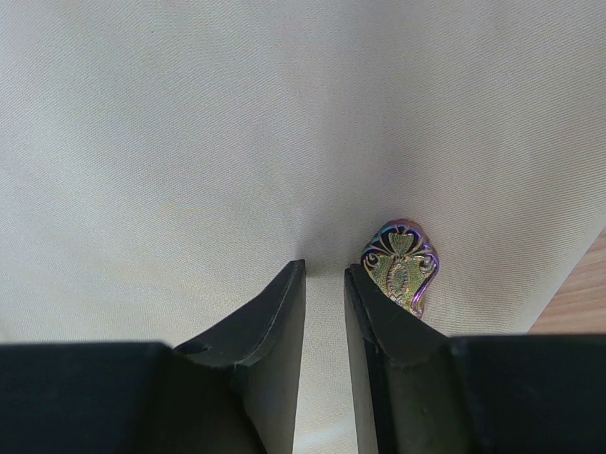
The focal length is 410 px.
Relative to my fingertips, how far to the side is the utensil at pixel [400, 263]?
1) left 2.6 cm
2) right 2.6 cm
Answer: 2
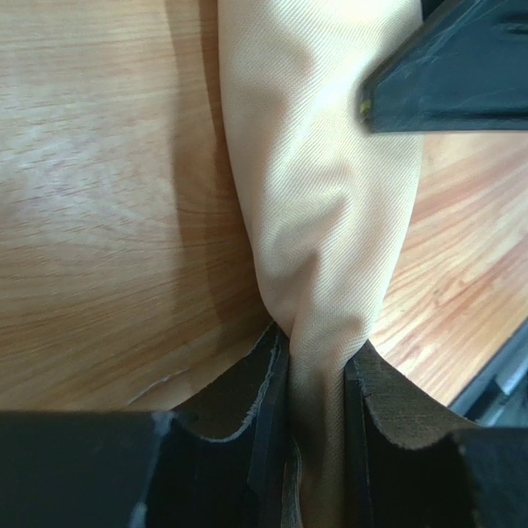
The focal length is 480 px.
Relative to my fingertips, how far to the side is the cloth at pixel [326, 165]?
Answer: Right 0.3 cm.
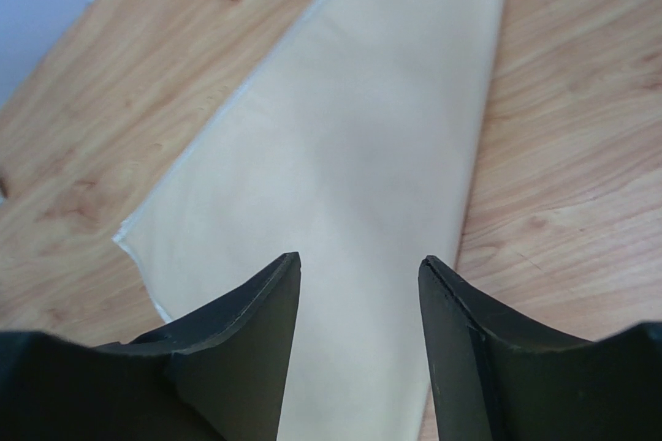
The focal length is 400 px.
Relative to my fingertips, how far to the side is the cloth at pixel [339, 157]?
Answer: Left 1.4 cm.
